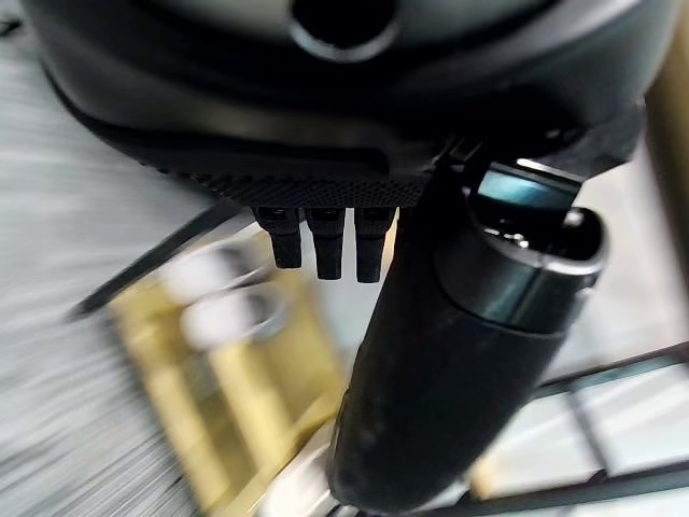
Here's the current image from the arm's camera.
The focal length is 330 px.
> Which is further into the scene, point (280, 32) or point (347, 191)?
Of point (280, 32) and point (347, 191), the one farther from the camera is point (347, 191).
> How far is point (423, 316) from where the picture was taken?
The range from the camera to point (423, 316) is 2.5 inches.
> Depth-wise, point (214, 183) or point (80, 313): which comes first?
The nearer to the camera, of point (214, 183) and point (80, 313), is point (214, 183).
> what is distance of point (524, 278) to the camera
As far as I can tell, point (524, 278) is 2.1 inches from the camera.
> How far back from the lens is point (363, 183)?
Measured from the camera, point (363, 183) is 2.9 inches away.
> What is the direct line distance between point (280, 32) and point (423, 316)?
A straight line from point (280, 32) to point (423, 316) would be 2.0 inches long.
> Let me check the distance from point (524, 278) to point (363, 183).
The Euclidean distance from point (524, 278) to point (363, 183) measures 1.6 inches.
